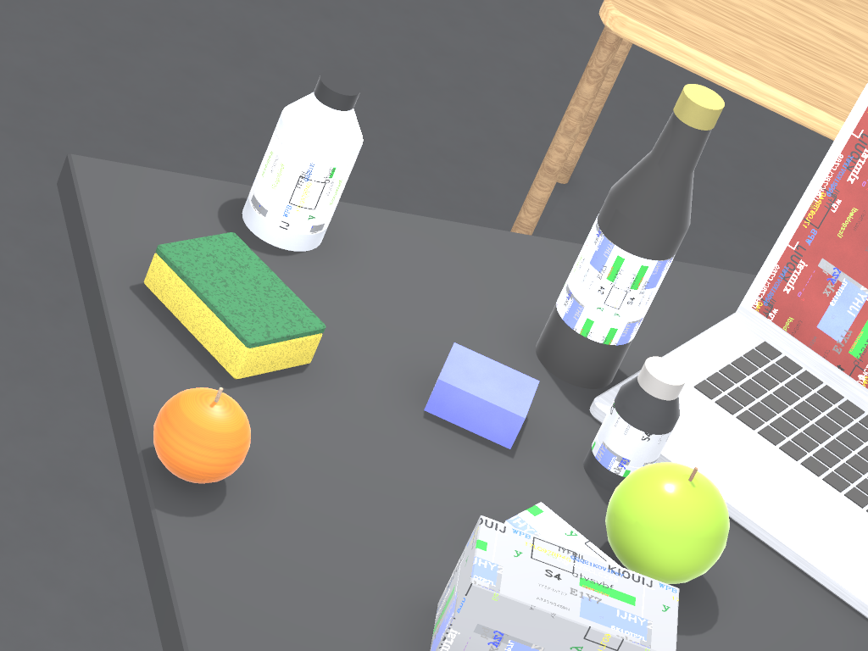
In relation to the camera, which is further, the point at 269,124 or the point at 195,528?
the point at 269,124

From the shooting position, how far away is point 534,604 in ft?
5.69

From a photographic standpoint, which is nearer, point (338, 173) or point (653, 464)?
point (653, 464)

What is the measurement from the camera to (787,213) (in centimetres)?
450.8

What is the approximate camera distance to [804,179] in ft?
15.15

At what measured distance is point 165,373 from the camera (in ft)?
6.29

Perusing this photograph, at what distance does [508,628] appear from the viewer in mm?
1742

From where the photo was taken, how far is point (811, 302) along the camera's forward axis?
2.19 meters

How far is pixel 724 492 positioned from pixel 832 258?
248 millimetres

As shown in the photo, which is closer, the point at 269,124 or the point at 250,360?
the point at 250,360

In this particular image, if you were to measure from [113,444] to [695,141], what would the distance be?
1.57 meters

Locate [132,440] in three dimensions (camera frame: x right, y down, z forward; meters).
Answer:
(-0.189, 0.072, 1.854)

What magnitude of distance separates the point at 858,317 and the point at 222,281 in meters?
0.50

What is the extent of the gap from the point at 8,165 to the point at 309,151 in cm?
184.8

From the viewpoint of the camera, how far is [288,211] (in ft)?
6.79

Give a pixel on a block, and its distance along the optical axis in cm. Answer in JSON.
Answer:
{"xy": [482, 396], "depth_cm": 197.8}

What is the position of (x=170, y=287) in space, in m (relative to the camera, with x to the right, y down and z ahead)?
(-0.175, -0.025, 1.967)

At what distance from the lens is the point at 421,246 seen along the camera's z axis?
7.080 ft
